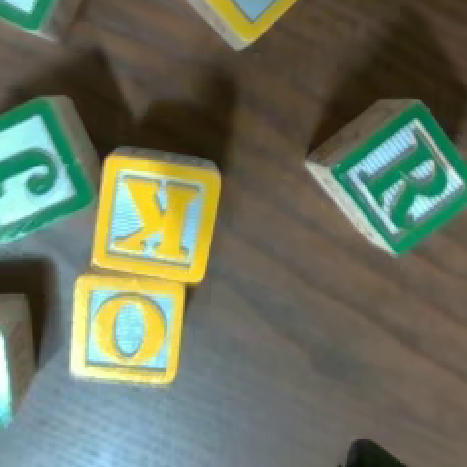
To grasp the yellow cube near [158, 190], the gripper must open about 3.0 cm.
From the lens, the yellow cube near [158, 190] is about 16.5 cm away.
